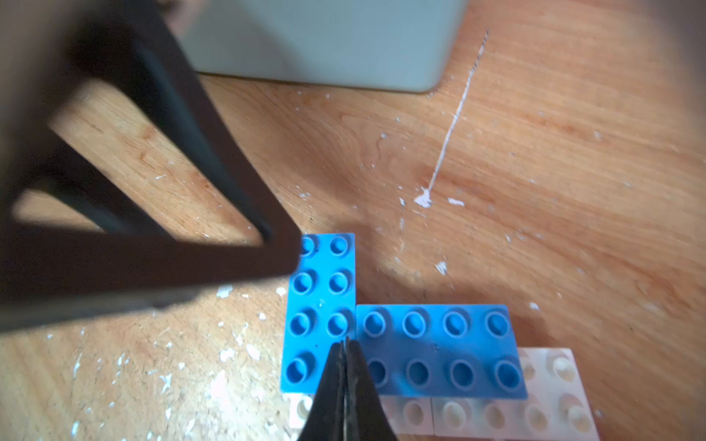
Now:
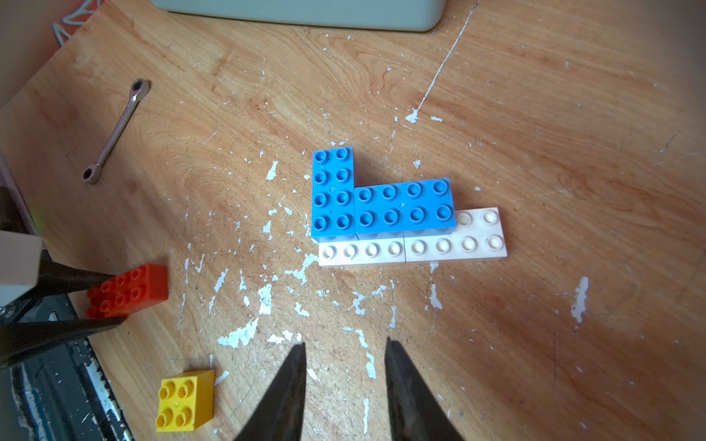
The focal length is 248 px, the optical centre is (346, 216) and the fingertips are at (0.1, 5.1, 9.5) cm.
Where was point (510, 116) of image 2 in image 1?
[549, 198]
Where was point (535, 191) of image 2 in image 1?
[613, 308]
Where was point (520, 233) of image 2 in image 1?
[614, 380]
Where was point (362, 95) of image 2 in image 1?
[353, 168]
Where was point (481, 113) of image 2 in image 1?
[513, 195]
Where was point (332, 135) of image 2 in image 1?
[316, 225]
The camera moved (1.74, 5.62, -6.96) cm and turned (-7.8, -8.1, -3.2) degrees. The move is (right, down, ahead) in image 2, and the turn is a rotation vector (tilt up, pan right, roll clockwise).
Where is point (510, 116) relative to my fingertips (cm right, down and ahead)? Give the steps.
In image 1: (549, 198)
Lens distortion: small
With the camera's turn undone = (549, 198) rotated by (7.8, 8.1, 3.2) degrees = (622, 173)
Disparity in x = 622 - 510 = 112 px
Pixels from centre = 622 - 346 = 276 px
Depth = (focal length * move right - pixels from centre * move ahead) / disparity = (248 * 1.74 - 276 * (-6.96)) / 112 = (431.52 - (-1920.96)) / 112 = 2352.48 / 112 = 21.0 cm
Right of the camera: about 14.0 cm
Down from the camera: about -7.9 cm
From the fingertips = (right, down, depth) - fingertips = (14.0, -7.9, 21.0) - (0.1, 5.1, 9.5) = (13.9, -13.0, 11.5) cm
If I closed now, would that point be between the fingertips? no
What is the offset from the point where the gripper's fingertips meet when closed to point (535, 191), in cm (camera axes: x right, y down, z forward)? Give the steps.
In image 1: (613, 308)
Lens distortion: small
With the camera's turn undone = (613, 308) rotated by (7.8, 8.1, 3.2) degrees = (680, 302)
Disparity in x = 680 - 535 = 145 px
Pixels from centre = 680 - 346 = 334 px
Depth = (focal length * move right - pixels from centre * move ahead) / disparity = (248 * 1.74 - 334 * (-6.96)) / 145 = (431.52 - (-2324.64)) / 145 = 2756.16 / 145 = 19.0 cm
Right of the camera = (x - centre x) * depth / focal length = (535 - 346) * 19.0 / 248 = 14.5 cm
Down from the camera = (y - centre y) * depth / focal length = (191 - 216) * 19.0 / 248 = -1.9 cm
From the fingertips = (right, down, depth) - fingertips = (14.5, -1.9, 19.0) - (0.1, 5.1, 9.5) = (14.4, -7.0, 9.5) cm
If I closed now, would that point be between the fingertips? no
